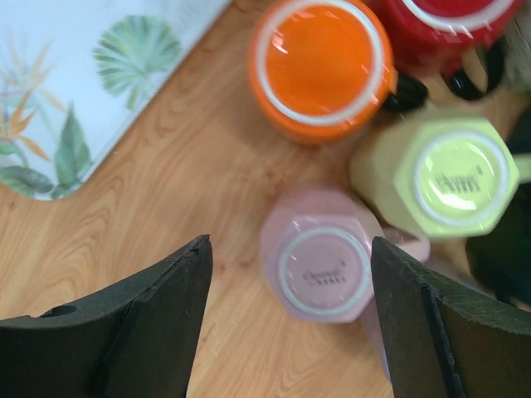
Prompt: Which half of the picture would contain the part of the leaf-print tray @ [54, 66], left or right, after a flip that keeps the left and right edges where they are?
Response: Left.

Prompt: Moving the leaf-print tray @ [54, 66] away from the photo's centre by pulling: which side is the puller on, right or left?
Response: Left.

